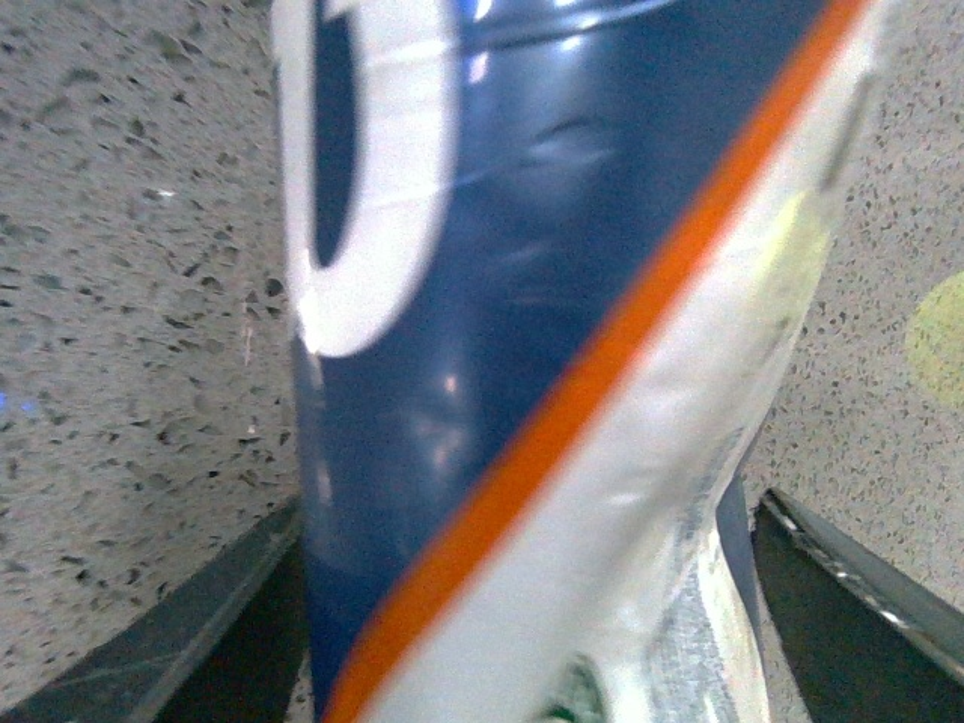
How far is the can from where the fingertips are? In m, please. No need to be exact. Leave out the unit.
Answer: 0.02
